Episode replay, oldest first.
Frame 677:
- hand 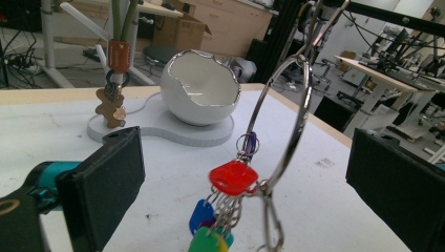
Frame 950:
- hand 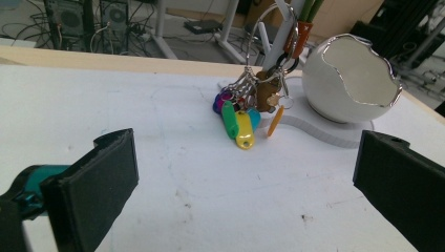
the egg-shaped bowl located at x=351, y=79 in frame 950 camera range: 37.6 cm
